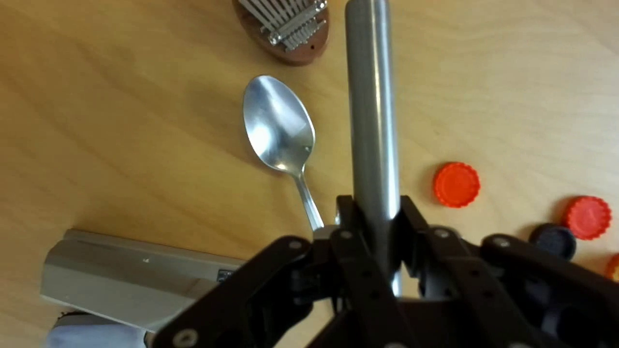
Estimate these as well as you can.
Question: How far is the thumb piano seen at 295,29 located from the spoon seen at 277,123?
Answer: 5.9 cm

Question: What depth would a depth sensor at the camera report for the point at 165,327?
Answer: 8.6 cm

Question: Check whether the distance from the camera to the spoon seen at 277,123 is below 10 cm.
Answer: no

